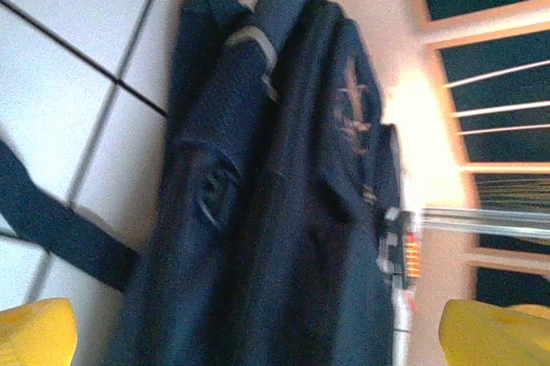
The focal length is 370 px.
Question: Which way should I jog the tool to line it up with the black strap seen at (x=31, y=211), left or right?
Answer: left

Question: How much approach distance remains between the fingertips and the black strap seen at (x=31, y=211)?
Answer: 8 centimetres

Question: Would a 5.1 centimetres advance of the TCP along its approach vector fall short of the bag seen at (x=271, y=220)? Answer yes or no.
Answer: yes

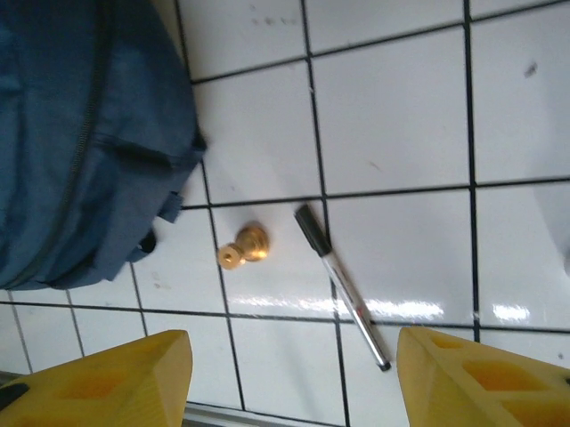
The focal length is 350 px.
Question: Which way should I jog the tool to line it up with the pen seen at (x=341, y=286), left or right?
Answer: right

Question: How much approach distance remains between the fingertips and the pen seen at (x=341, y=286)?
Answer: 15 centimetres

